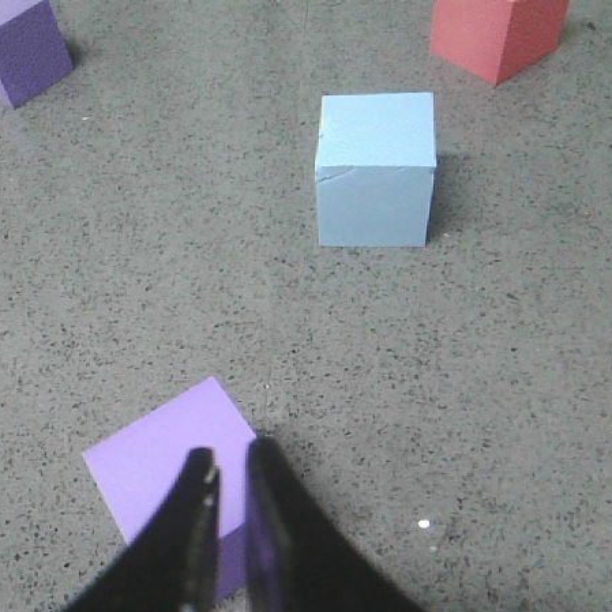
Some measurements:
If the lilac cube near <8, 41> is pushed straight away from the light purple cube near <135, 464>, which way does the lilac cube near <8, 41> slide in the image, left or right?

left

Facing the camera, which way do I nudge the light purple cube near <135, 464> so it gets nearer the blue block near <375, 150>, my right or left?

left

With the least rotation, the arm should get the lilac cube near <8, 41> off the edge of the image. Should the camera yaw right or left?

right

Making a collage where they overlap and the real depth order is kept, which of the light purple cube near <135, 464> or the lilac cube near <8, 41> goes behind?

the lilac cube

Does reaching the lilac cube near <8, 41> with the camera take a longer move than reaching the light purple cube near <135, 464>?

yes

